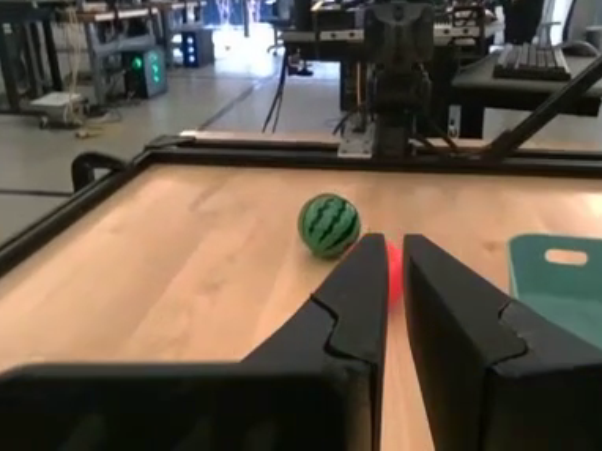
### Find the distance between the ball at (327,219) and the camera. Round it.
50 cm

